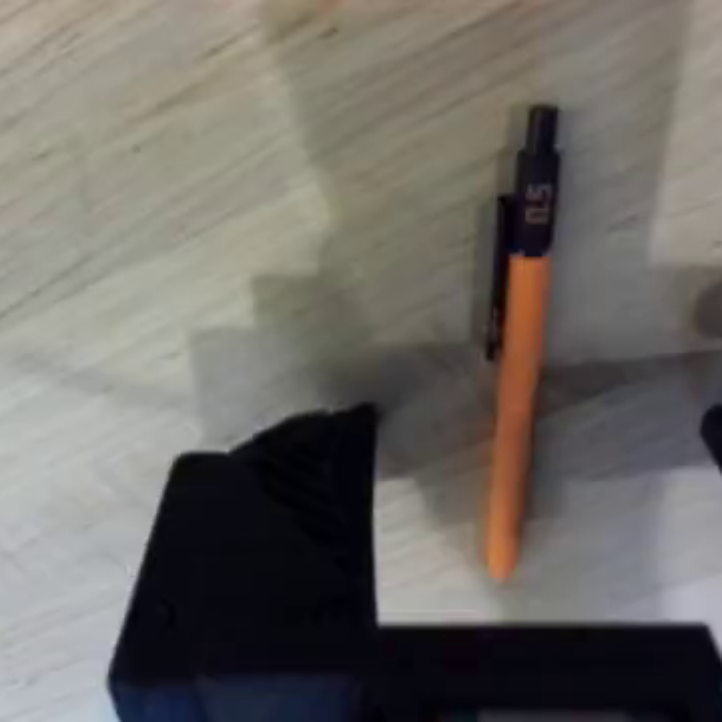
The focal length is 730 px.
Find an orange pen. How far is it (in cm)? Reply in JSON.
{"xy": [526, 209], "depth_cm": 16.6}
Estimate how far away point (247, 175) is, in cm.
16.8
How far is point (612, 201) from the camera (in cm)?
17.6
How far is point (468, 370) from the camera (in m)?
0.199
